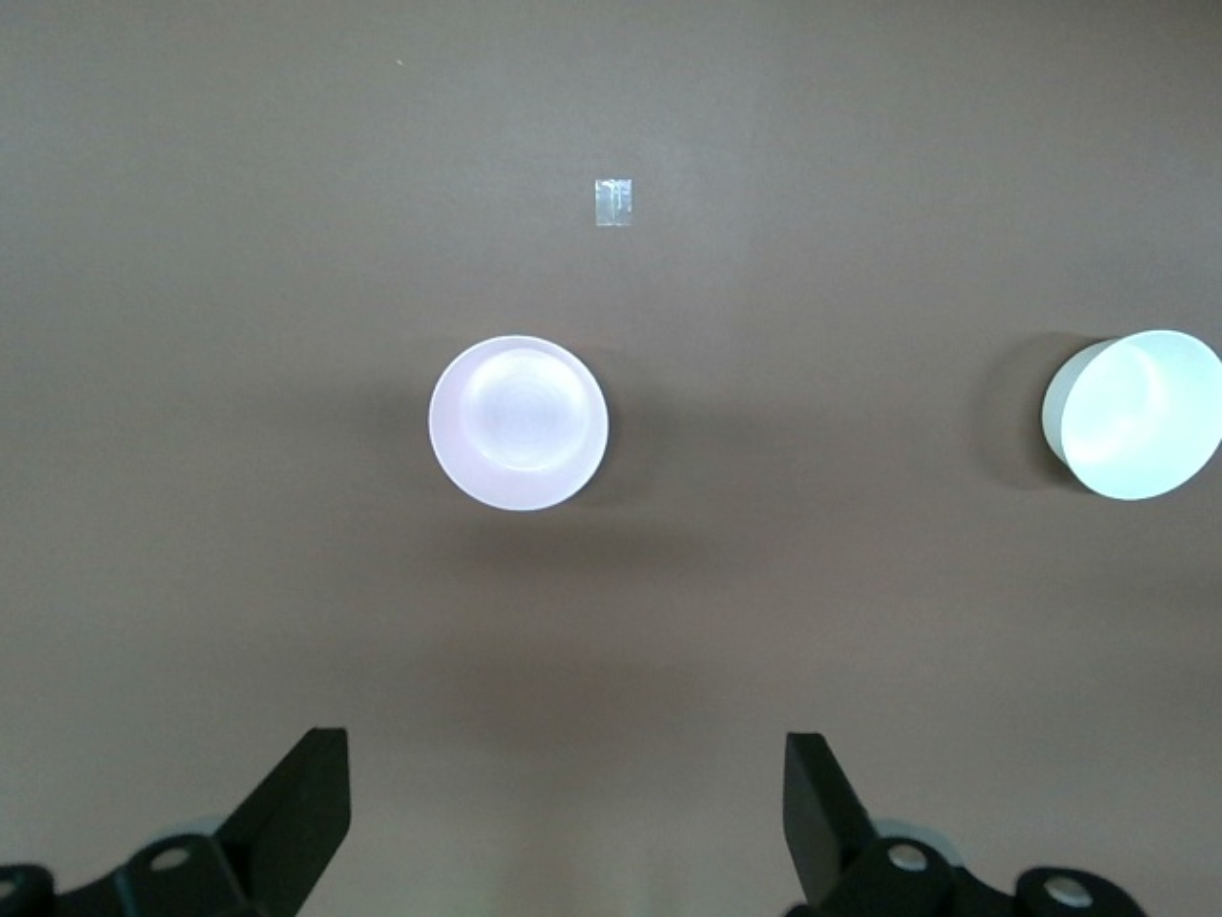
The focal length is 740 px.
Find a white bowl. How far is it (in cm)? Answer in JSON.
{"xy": [1131, 413], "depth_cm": 54.6}
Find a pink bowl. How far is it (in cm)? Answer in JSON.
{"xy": [518, 423], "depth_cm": 53.7}
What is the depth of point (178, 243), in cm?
49.9
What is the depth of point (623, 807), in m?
0.633
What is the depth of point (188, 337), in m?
0.516
